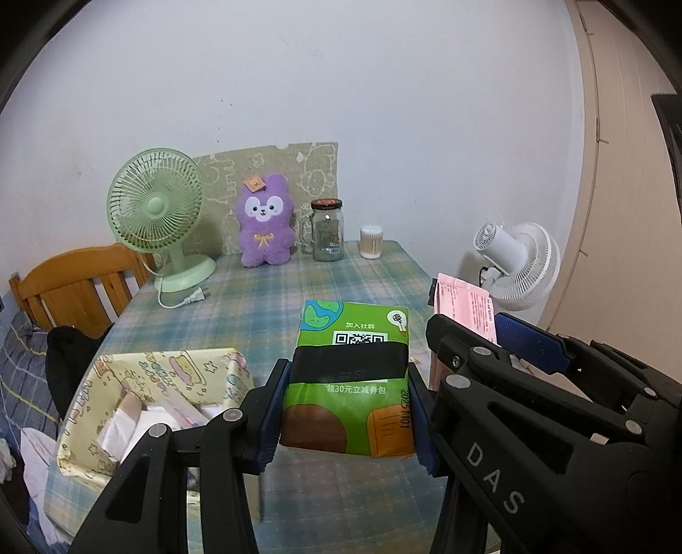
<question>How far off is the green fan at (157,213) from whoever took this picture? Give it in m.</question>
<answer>0.387 m</answer>
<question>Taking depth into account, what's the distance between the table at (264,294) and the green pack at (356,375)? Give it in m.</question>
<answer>0.438 m</answer>
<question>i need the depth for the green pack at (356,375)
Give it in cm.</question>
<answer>10.1 cm</answer>
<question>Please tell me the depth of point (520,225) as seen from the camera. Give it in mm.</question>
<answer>691 mm</answer>
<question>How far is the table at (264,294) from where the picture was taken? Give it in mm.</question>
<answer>506 mm</answer>
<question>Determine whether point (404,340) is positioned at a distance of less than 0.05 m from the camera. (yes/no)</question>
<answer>No</answer>
